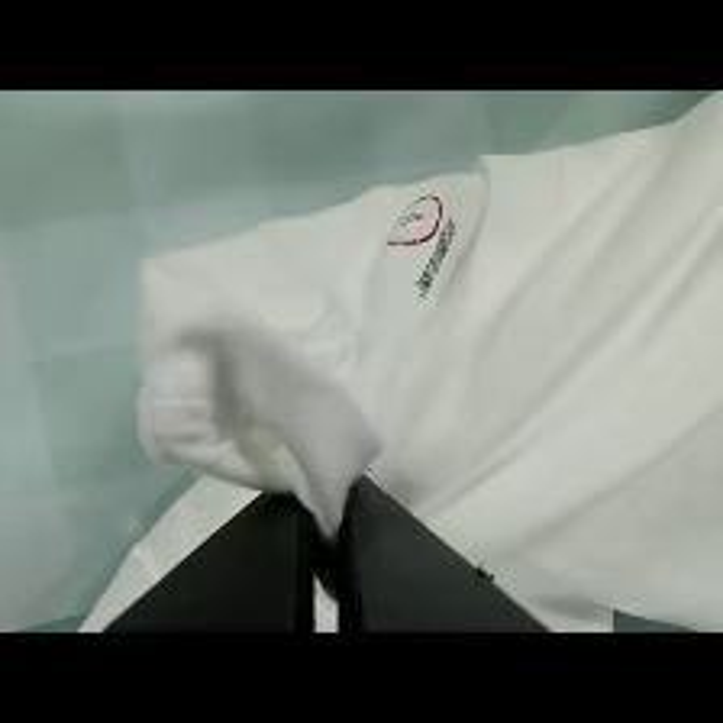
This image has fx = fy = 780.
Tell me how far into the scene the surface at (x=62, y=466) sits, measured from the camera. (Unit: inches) approx. 9.1 inches
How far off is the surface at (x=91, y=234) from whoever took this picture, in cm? approx. 22.7 centimetres
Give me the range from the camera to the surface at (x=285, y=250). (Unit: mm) approx. 238 millimetres
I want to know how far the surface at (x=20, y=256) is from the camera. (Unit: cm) approx. 22.3 centimetres
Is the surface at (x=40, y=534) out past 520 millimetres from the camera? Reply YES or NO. NO
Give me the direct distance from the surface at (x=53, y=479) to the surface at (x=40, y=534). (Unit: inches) approx. 0.7 inches
